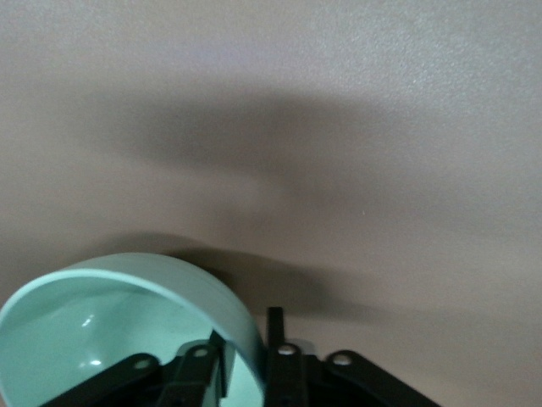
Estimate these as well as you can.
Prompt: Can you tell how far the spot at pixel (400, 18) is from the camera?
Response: 12.7 centimetres

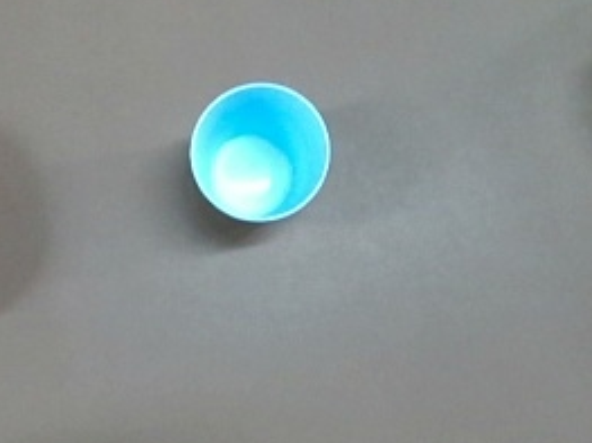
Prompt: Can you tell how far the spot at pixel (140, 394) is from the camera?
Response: 54.5 centimetres

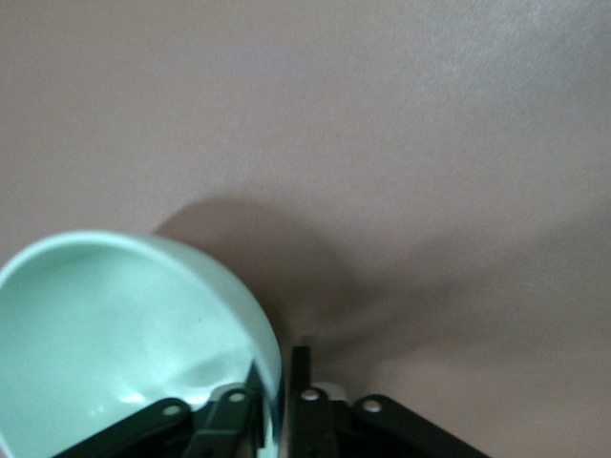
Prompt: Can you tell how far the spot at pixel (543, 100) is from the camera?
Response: 13.6 centimetres

